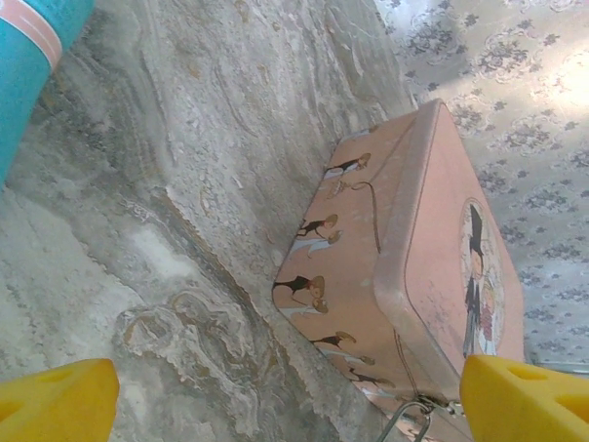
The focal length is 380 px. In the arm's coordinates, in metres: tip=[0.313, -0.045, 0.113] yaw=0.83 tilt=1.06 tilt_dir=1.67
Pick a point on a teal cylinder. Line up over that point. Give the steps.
Teal cylinder: pixel (4, 88)
Going straight down, the gripper lands at: (100, 361)
Offset right in the picture ~ -0.055 m
Offset up in the picture ~ 0.082 m
Picture right, in the arm's axes = (cos(yaw), sin(yaw)) = (cos(0.83), sin(0.83)) = (0.675, 0.738)
Picture up, in the arm's axes = (-sin(yaw), cos(yaw)) = (-0.738, 0.675)
Move = offset right * picture right + offset up * picture up = -0.055 * (0.675, 0.738) + 0.082 * (-0.738, 0.675) = (-0.098, 0.015) m
Target = tip + move = (0.313, -0.045) + (-0.098, 0.015) = (0.215, -0.030) m
Length of the move = sqrt((-0.098)**2 + 0.015**2) = 0.099 m
Lined up to begin with (within 0.02 m)? 0.099 >= 0.02, so no
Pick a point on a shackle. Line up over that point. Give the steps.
Shackle: pixel (399, 440)
Going straight down, the gripper lands at: (100, 361)
Offset right in the picture ~ 0.266 m
Offset up in the picture ~ -0.076 m
Picture right, in the arm's axes = (cos(yaw), sin(yaw)) = (cos(0.83), sin(0.83)) = (0.675, 0.738)
Picture up, in the arm's axes = (-sin(yaw), cos(yaw)) = (-0.738, 0.675)
Move = offset right * picture right + offset up * picture up = 0.266 * (0.675, 0.738) + (-0.076) * (-0.738, 0.675) = (0.236, 0.145) m
Target = tip + move = (0.313, -0.045) + (0.236, 0.145) = (0.549, 0.100) m
Length of the move = sqrt(0.236**2 + 0.145**2) = 0.277 m
Lined up to begin with (within 0.02 m)? 0.277 >= 0.02, so no
